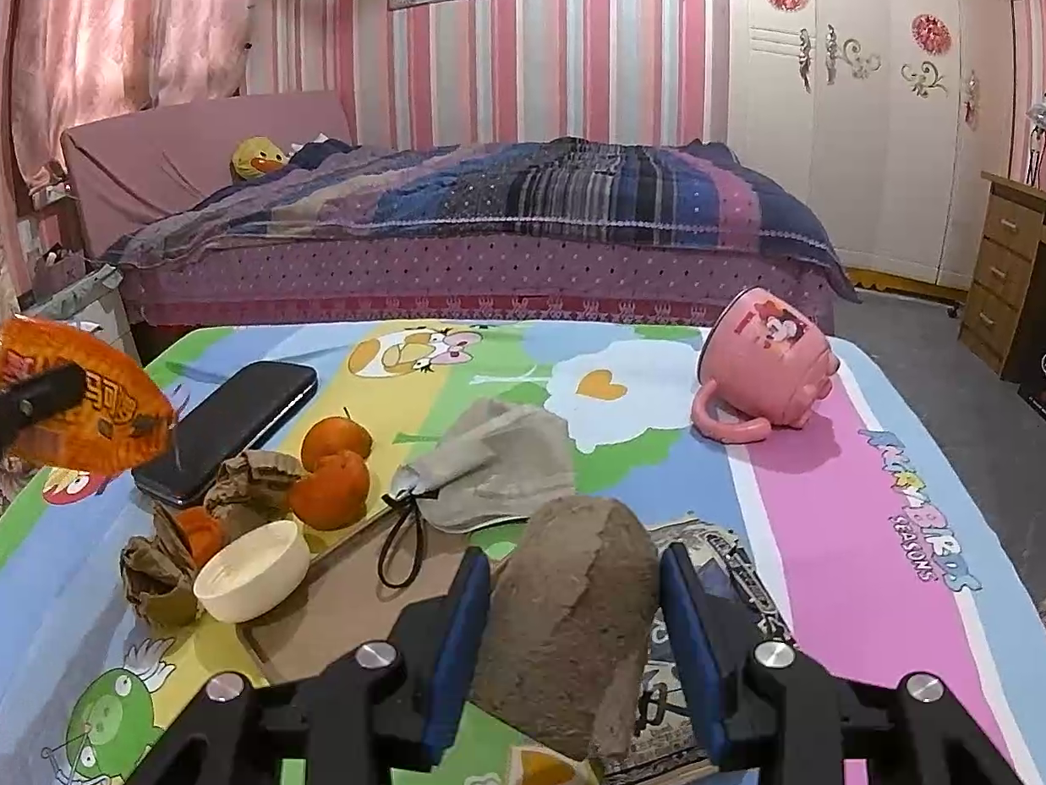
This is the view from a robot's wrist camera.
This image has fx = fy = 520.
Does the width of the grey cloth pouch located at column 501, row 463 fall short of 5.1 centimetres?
No
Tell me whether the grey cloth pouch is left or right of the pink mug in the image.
left
